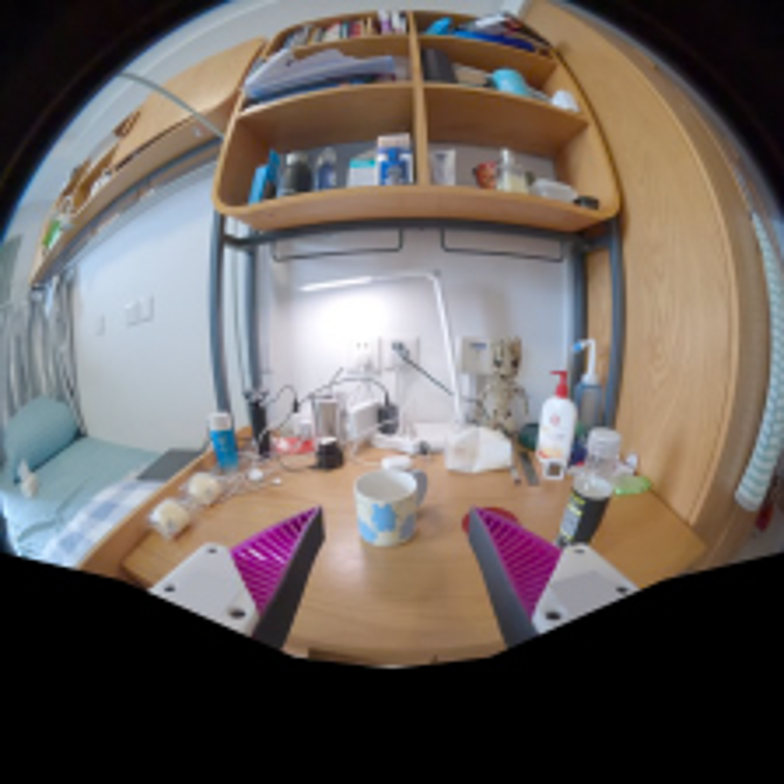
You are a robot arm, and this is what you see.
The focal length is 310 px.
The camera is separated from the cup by 35.6 centimeters.
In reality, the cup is 7.6 centimeters wide.
